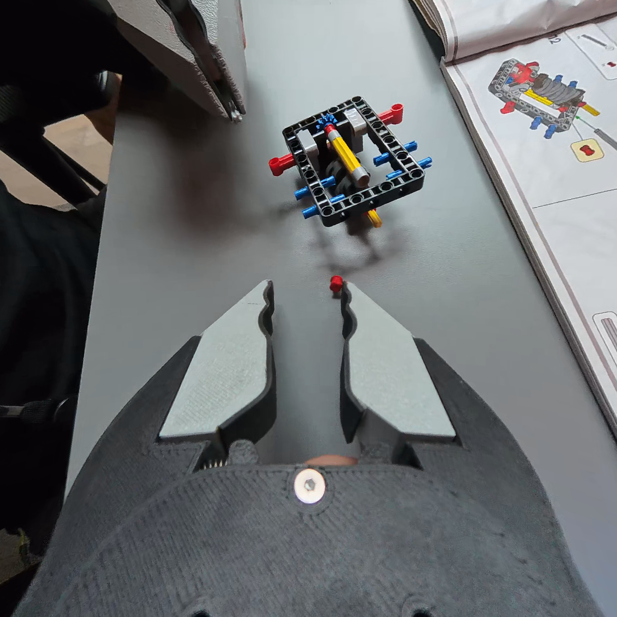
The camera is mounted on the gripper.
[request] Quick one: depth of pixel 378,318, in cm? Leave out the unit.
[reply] 10.4
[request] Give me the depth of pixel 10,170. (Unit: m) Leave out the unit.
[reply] 1.306
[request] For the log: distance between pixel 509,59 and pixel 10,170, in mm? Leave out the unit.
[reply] 2059
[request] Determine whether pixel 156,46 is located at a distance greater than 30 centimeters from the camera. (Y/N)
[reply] N
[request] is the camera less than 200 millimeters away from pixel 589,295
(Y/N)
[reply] Y
